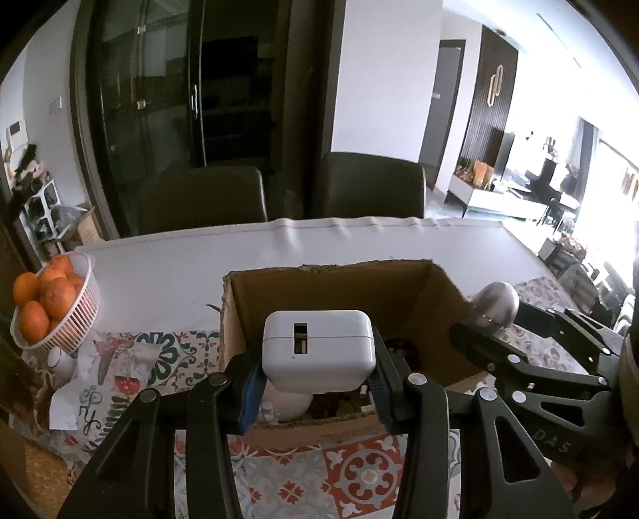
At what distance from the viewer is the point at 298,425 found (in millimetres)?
131

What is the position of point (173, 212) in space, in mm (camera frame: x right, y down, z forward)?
(-372, -154, 549)

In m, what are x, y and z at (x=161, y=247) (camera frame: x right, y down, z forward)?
(-0.354, -0.055, 0.478)

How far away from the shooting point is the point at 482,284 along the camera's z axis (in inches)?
18.41

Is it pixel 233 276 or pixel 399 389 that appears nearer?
pixel 399 389

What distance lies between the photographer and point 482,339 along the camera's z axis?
0.11m

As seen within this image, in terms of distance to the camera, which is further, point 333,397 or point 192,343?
point 192,343

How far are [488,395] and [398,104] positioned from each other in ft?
4.95

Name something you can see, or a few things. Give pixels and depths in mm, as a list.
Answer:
- white rectangular case (318, 349): 87 mm
- bench (359, 247): 523 mm

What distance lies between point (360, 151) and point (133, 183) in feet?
4.74

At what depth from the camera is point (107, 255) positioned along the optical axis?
445 mm

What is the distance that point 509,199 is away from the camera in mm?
2170

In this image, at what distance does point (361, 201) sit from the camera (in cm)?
76.5

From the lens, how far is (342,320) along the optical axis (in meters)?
0.09

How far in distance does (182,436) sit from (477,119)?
3.13 metres

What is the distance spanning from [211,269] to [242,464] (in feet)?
1.13

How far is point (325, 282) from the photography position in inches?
9.87

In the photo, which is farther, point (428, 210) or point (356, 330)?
point (428, 210)
